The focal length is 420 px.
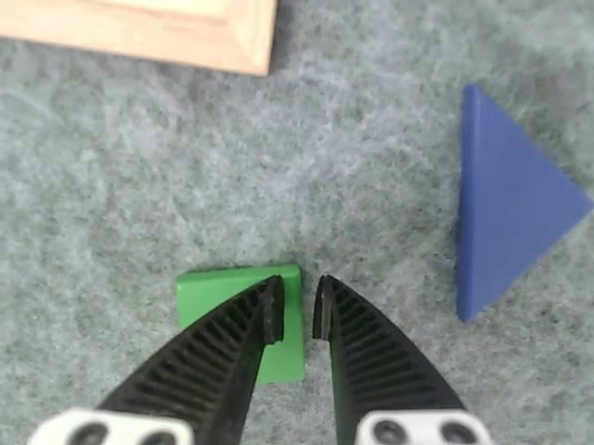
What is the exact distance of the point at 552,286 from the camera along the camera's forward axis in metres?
0.134

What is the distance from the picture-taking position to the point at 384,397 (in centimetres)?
8.2

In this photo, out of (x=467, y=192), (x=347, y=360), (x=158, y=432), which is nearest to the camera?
(x=158, y=432)

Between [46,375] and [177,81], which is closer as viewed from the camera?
[177,81]

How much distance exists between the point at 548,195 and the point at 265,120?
0.079 meters

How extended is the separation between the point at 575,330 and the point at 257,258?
0.356 ft

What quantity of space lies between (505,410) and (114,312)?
0.136 m

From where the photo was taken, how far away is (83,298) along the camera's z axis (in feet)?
0.419

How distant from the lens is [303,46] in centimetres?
10.8

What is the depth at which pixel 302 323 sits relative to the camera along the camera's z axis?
0.418ft

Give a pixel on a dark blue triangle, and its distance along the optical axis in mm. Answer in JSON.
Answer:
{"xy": [505, 217], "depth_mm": 115}

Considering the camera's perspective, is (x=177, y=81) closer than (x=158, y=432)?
No

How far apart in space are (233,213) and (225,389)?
2.11 inches

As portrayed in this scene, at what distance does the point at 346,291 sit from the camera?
115 mm

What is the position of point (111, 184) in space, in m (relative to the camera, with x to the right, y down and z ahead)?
(-0.054, -0.011, 0.117)

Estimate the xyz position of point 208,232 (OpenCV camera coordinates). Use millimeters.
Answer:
(-29, 3, 123)

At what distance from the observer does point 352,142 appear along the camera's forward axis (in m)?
0.117

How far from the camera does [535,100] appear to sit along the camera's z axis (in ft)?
0.379

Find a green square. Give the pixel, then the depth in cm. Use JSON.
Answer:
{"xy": [202, 295], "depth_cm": 12.0}
